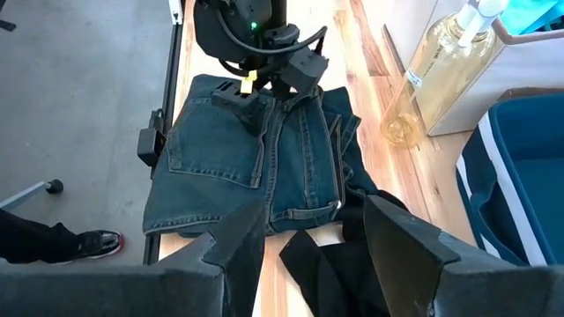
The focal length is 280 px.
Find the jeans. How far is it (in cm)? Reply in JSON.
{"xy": [226, 167], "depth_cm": 40.5}
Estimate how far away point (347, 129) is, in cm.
43.3
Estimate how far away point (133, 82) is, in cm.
167.7
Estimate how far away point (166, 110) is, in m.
0.537
